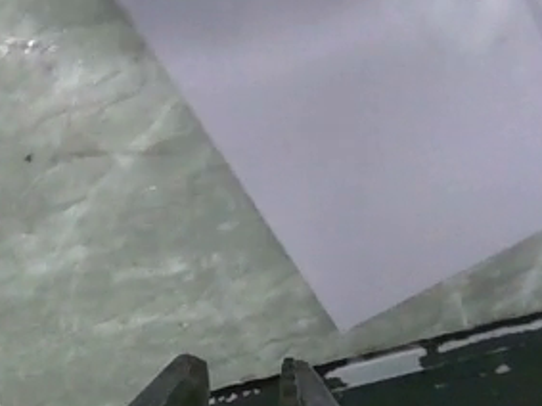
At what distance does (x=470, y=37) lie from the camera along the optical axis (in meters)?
0.21

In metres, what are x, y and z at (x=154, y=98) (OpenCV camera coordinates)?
(-0.029, -0.025, 0.207)

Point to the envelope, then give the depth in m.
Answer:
(387,62), 0.212 m

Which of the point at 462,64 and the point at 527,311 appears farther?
the point at 527,311

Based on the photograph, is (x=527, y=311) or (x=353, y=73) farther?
(x=527, y=311)

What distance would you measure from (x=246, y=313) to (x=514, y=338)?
0.323 ft

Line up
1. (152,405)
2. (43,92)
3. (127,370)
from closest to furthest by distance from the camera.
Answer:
(152,405)
(43,92)
(127,370)

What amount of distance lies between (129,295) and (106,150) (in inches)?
1.92

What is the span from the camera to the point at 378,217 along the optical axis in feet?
0.79

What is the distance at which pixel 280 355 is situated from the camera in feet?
0.88

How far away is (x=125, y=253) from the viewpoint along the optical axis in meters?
0.23

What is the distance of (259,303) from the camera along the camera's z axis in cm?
25.2

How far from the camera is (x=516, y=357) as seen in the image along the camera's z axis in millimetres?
289

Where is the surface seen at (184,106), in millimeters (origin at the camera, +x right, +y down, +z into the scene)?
(-22, -24, 210)

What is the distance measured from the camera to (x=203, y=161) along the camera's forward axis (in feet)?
0.72

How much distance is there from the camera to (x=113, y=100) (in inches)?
8.06

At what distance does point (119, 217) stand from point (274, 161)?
44mm

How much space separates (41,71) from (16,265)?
0.189 feet
